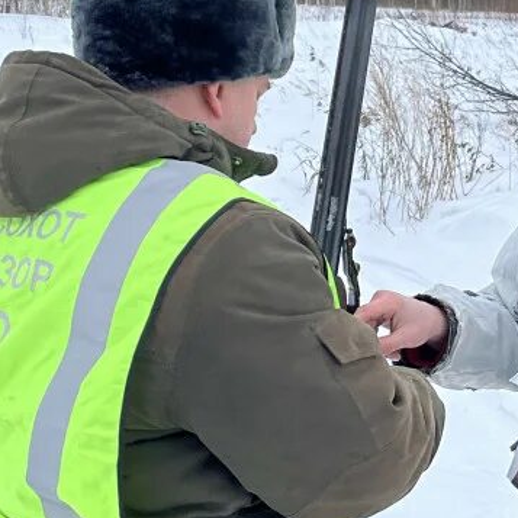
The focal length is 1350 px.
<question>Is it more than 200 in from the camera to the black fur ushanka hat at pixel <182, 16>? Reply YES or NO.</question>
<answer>NO</answer>
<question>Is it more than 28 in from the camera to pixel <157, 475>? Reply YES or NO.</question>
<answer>YES</answer>
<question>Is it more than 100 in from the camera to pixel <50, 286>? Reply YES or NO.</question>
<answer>NO</answer>
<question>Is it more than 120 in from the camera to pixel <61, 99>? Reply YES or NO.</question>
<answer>NO</answer>
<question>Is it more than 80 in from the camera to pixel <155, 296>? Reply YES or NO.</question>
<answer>NO</answer>
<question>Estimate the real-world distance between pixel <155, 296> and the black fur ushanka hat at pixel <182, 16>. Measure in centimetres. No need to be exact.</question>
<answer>40 cm</answer>
